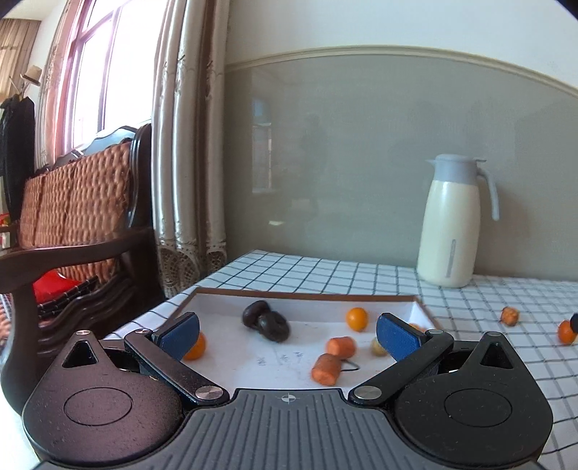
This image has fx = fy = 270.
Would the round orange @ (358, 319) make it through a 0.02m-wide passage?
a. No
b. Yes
a.
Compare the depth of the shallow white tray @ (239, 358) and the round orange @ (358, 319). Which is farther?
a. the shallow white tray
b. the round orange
b.
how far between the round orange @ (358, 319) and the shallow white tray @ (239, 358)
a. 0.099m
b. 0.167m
b.
